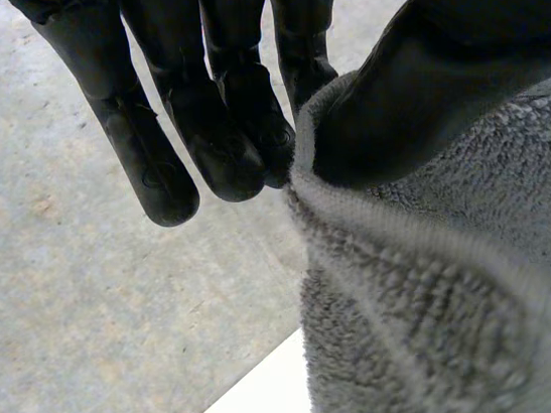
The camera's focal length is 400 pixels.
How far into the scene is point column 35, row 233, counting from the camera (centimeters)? Around 59.4 centimeters
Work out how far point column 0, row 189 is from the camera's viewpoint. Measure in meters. Around 0.588 meters
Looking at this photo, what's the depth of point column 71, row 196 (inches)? Around 24.4 inches
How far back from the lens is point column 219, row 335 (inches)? Around 26.0 inches
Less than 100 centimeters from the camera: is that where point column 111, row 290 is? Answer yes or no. Yes
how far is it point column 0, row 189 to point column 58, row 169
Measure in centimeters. Around 8.2 centimeters
